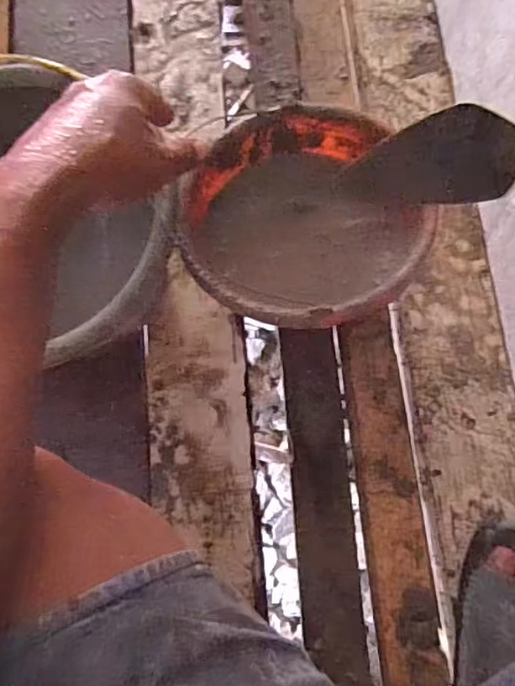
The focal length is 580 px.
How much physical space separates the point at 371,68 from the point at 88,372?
54.1 cm

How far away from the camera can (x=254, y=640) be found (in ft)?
1.13

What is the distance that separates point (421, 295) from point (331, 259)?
13.7cm

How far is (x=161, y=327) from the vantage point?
0.68 m

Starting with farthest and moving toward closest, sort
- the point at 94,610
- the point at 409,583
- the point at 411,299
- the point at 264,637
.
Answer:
the point at 411,299
the point at 409,583
the point at 264,637
the point at 94,610

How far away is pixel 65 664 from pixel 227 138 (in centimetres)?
49.3

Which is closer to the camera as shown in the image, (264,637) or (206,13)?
(264,637)

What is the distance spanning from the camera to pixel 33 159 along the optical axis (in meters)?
0.31

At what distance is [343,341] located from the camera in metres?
0.70

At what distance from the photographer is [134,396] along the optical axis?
668 millimetres

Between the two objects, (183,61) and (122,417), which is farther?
(183,61)

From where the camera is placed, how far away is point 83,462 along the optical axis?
61.8 cm

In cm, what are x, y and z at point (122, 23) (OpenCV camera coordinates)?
(-18.2, -43.5, 79.1)

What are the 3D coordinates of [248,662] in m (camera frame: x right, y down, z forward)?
(-0.005, 0.181, 0.337)

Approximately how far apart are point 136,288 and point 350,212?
25.8cm

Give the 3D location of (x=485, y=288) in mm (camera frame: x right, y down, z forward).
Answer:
(279, -67, 698)

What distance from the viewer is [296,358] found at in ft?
2.31

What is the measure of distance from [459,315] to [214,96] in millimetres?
419

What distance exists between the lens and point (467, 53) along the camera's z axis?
1.73 meters

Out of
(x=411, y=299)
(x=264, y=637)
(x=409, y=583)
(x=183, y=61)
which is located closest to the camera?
(x=264, y=637)

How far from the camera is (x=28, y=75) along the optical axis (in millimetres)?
548

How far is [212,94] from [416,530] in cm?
59.1

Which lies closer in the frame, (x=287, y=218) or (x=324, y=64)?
(x=287, y=218)
